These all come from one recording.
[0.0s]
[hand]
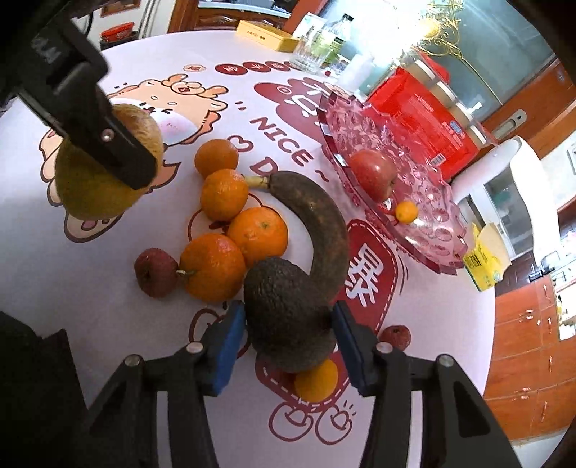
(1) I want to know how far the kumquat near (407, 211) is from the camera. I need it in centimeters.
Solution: 26.6 centimeters
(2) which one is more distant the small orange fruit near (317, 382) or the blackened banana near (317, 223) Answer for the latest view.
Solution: the blackened banana
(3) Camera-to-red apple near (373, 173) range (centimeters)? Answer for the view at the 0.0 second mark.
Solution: 21.7 centimeters
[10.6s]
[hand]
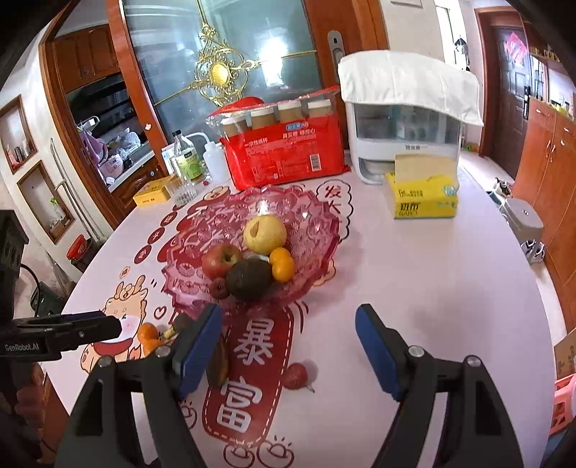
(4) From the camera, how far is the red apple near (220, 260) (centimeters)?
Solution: 30.8 centimeters
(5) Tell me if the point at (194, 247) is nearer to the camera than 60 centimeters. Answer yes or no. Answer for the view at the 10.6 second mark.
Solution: yes
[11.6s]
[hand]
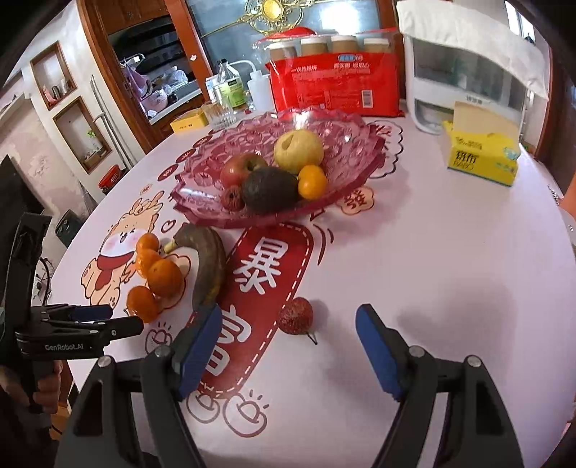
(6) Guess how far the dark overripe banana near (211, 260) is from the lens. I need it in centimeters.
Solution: 21.9 centimeters
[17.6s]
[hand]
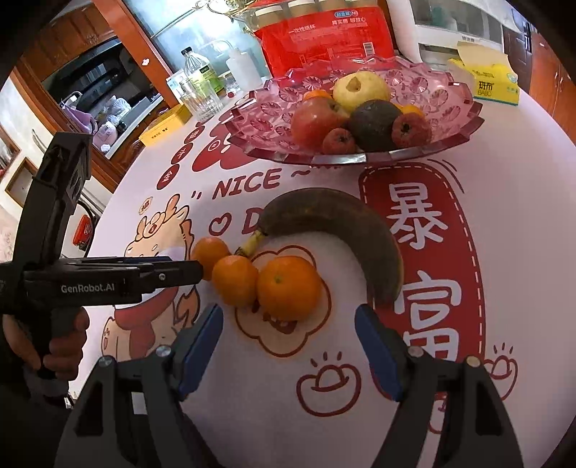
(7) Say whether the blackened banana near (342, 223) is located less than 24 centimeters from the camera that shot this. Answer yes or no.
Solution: yes
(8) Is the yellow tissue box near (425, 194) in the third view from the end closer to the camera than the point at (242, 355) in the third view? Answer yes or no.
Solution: no
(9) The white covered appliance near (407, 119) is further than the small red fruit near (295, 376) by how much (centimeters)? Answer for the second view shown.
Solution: 12.9 centimeters
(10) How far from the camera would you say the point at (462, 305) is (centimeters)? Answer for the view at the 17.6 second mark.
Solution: 11.8 centimeters
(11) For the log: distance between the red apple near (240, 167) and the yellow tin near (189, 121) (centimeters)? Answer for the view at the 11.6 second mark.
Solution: 54.1 centimeters
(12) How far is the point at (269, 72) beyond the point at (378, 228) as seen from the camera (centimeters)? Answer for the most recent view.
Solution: 34.5 centimeters
